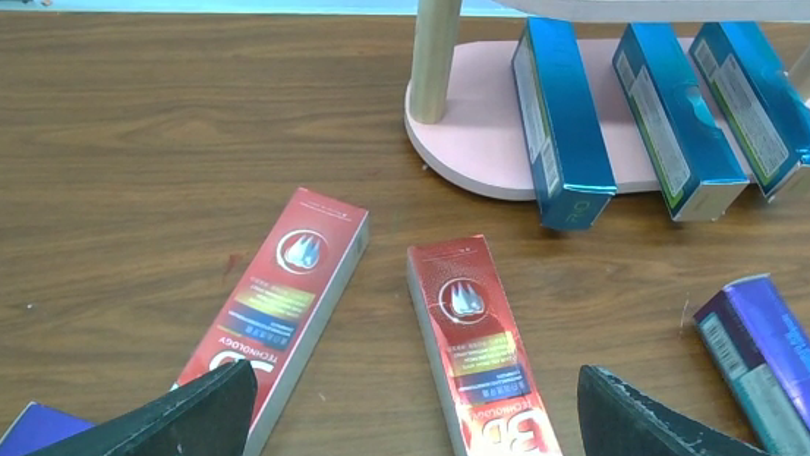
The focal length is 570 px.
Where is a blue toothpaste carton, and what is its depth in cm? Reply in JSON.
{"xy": [571, 172], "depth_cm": 40.3}
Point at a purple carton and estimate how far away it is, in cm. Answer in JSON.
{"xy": [785, 387], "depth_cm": 35.5}
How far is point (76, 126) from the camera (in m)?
0.47
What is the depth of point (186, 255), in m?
0.42
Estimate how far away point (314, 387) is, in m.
0.38
